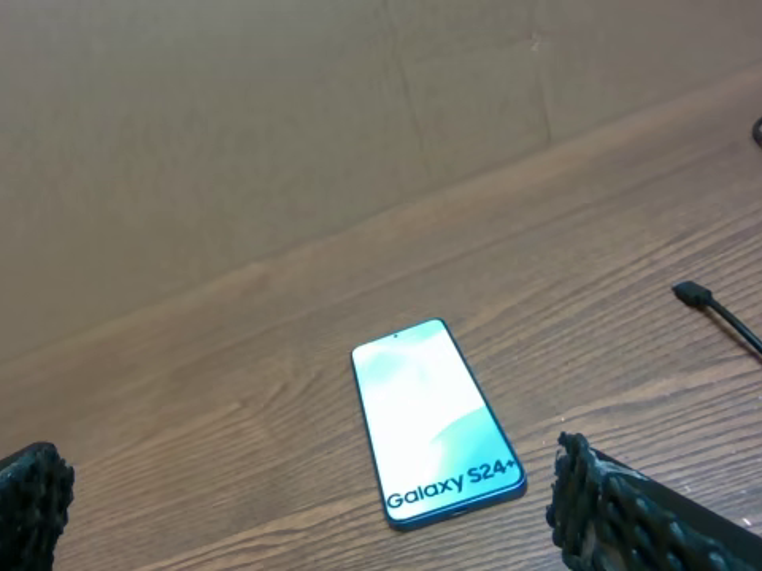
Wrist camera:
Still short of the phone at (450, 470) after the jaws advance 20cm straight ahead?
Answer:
no
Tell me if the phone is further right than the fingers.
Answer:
yes
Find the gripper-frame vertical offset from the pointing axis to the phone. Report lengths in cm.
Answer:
down: 13.9cm
